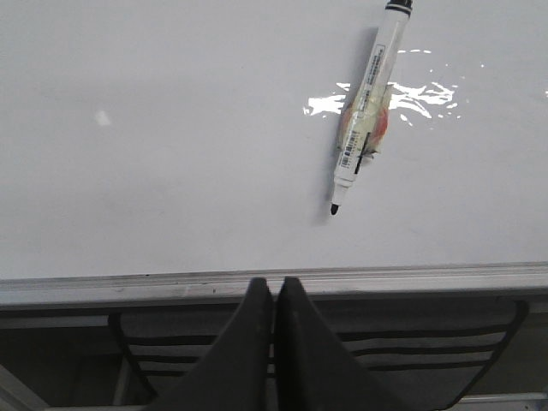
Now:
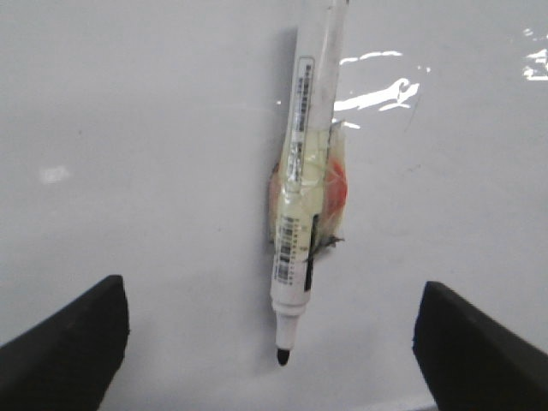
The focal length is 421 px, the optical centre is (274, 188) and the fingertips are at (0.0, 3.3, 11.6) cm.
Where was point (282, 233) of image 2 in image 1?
[348, 139]
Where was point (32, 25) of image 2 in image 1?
out of view
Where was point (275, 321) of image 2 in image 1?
[332, 191]
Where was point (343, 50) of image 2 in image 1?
[401, 45]
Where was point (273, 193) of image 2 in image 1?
[345, 119]
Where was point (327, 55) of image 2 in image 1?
[392, 45]
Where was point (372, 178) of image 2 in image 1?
[402, 123]
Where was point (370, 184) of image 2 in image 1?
[400, 126]
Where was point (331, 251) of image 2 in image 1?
[370, 161]
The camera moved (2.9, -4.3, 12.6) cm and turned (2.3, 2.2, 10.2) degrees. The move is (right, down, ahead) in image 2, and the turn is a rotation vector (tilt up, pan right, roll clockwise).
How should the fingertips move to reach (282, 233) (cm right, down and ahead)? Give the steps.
In image 1: (348, 139)
Lens distortion: small
Corrected for the turn = (348, 139) rotated by (-2.3, -2.2, -10.2) degrees = (323, 145)
Shift in y = 145 - 233 = -88 px
Pixels from centre = 145 - 188 = -43 px
Depth = (focal length * move down - pixels from centre * move ahead) / shift = (421 * (-4.3) - (-43) * 12.6) / (-88) = (-1810.3 - (-541.8)) / (-88) = -1268.5 / (-88) = 14.4 cm
Right of the camera = (x - centre x) * depth / focal length = (282 - 274) * 14.4 / 421 = 0.3 cm
Down from the camera = (y - centre y) * depth / focal length = (233 - 188) * 14.4 / 421 = 1.5 cm
From the fingertips = (right, down, depth) - fingertips = (0.3, 1.5, 14.4) - (0.0, 3.3, 11.6) = (0.3, -1.8, 2.8) cm
Is that point where the fingertips would close? no
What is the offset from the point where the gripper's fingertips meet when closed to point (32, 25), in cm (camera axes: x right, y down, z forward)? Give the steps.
In image 1: out of view, so can't triangulate
Estimated depth ≈ 15.2 cm
Right of the camera ≈ -8.6 cm
Down from the camera ≈ -5.8 cm
From the fingertips = (right, down, depth) - fingertips = (-8.6, -5.8, 15.2) - (0.0, 3.3, 11.6) = (-8.6, -9.1, 3.6) cm
Is that point where the fingertips would close? no
